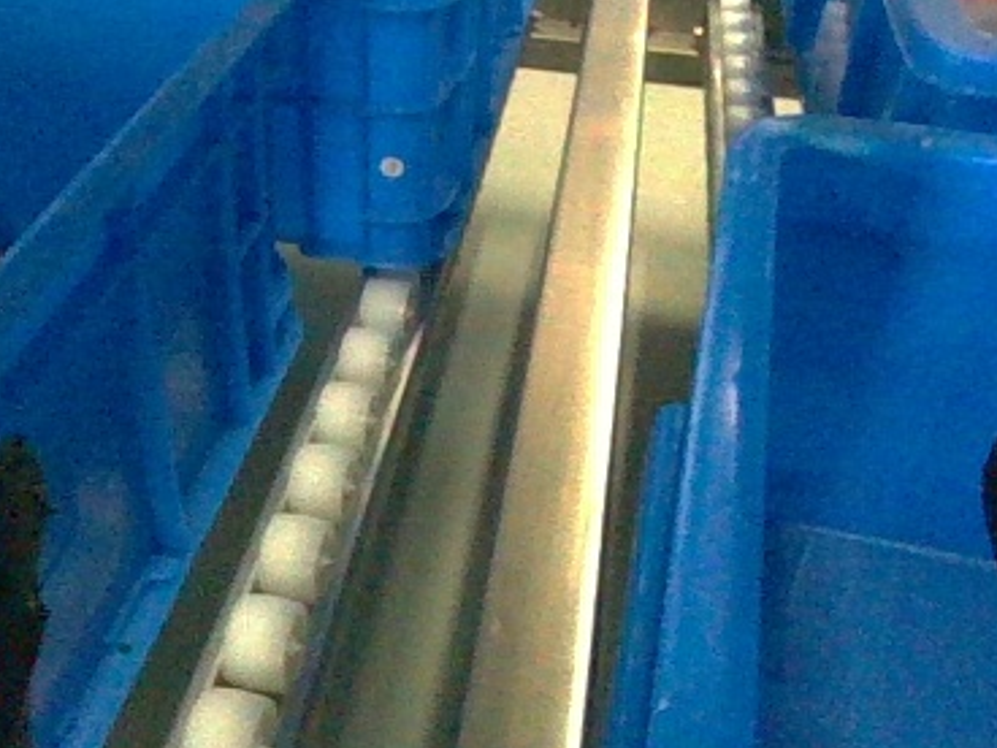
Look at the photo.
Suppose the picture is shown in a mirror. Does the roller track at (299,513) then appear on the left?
No.

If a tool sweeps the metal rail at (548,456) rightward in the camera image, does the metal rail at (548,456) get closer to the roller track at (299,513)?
No.

